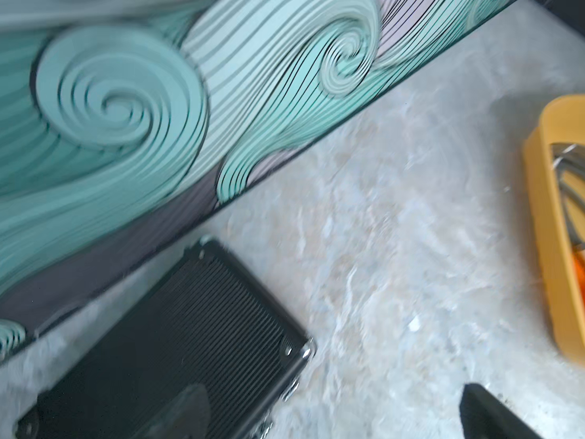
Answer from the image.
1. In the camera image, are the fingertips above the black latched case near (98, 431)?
yes
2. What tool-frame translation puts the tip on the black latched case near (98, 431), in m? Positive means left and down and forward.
0.260, 0.221, 0.113
